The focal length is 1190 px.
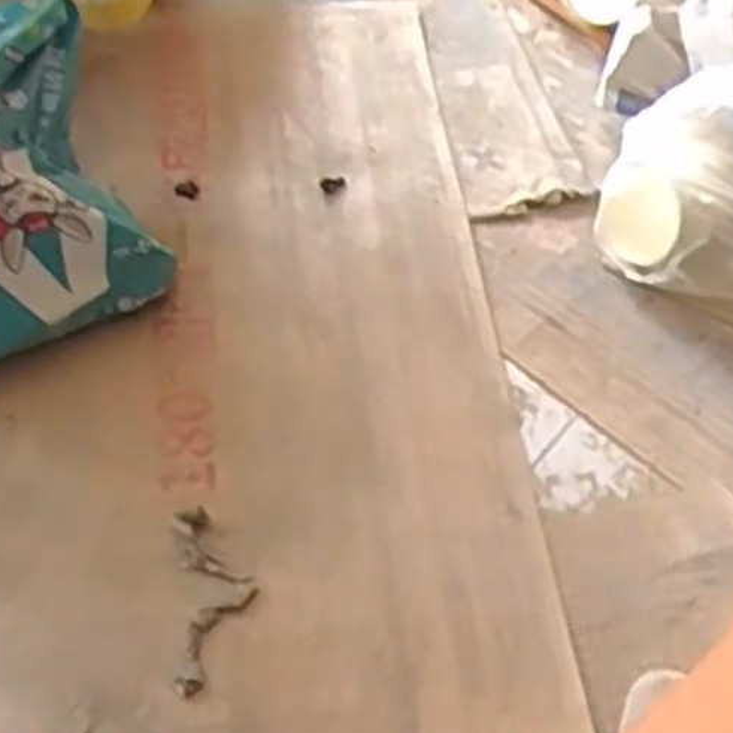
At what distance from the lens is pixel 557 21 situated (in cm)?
169.1

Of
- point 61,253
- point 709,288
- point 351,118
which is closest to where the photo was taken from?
point 61,253

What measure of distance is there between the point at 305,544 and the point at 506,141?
660 millimetres

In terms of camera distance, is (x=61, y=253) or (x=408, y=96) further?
(x=408, y=96)

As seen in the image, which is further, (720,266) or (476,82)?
(476,82)

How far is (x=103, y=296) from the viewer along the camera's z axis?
4.162 ft

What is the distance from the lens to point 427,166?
59.83 inches

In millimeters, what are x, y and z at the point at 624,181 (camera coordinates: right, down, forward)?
(298, -215, 1408)

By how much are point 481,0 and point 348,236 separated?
1.749ft

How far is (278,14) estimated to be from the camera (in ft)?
5.628

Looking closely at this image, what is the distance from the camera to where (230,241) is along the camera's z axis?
141.9 cm

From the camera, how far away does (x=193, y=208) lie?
1452 mm

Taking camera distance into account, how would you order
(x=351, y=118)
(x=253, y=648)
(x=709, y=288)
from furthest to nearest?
(x=351, y=118) → (x=709, y=288) → (x=253, y=648)

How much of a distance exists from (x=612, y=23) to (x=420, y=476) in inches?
28.87

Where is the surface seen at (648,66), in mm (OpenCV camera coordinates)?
(347, -372, 1500)

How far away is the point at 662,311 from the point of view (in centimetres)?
137.2

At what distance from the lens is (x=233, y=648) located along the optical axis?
108.9cm

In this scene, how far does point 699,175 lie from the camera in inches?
51.01

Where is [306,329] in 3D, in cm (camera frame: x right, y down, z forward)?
(-6.8, -4.2, 133.3)

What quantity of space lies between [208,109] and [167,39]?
191mm

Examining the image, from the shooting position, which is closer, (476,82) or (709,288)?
(709,288)

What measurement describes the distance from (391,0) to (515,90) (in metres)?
0.258

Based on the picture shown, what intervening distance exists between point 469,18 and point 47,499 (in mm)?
960
